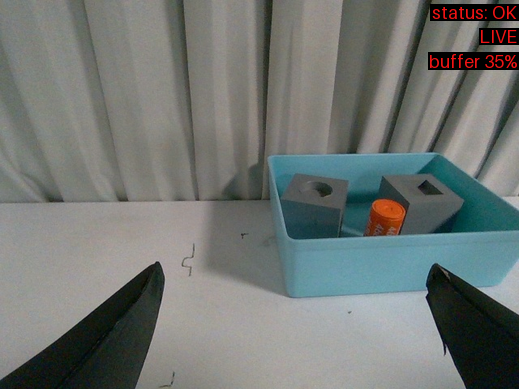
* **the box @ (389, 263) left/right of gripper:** Right.
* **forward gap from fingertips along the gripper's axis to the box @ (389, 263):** 22.3 cm.
